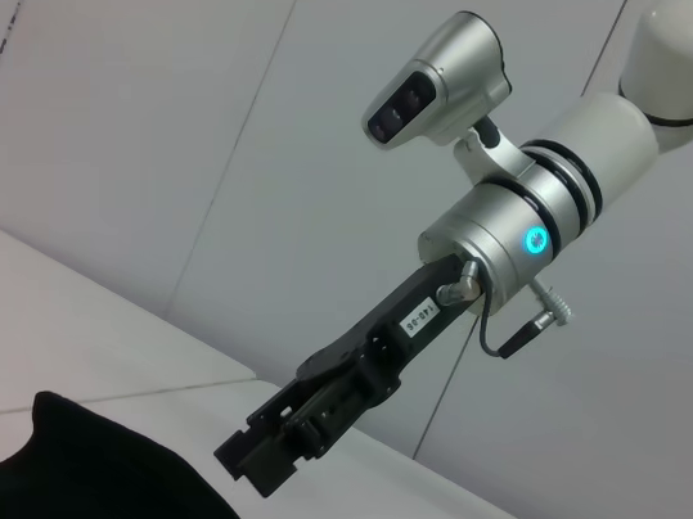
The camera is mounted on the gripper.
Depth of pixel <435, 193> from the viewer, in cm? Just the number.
90.4
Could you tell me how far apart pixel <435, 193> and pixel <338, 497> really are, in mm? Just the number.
384
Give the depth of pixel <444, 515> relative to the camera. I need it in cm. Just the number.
73.5
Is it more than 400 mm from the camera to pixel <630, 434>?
Yes.
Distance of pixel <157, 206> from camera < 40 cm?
No.
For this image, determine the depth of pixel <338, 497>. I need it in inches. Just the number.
26.2
